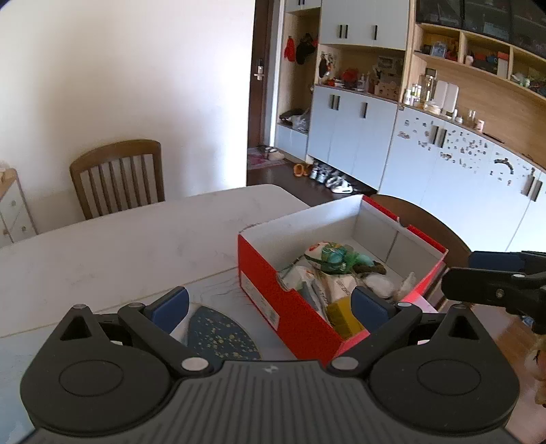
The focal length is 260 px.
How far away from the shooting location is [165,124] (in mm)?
1075

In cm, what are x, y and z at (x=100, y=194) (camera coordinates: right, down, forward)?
(-79.8, -15.5, 99.6)

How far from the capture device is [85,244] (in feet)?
1.453

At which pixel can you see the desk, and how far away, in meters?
(119, 246), 0.452 meters

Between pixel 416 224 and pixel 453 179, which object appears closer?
pixel 416 224

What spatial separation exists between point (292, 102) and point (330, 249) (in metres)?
3.006

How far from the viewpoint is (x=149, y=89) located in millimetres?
942

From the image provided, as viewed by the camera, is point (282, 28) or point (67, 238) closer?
point (67, 238)

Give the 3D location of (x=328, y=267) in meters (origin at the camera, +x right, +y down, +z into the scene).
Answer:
(0.084, 0.057, 0.367)

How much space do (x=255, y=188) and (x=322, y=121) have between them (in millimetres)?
1976

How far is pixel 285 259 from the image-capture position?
43.3 centimetres

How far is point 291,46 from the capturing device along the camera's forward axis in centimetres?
244.4

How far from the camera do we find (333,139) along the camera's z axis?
2.308 m

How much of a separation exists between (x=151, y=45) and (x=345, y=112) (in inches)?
69.31

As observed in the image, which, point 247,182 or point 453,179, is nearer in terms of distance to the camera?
point 453,179

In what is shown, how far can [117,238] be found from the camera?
472mm

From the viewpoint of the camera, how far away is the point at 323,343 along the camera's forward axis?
0.805 ft

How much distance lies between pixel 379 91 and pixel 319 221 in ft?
6.803
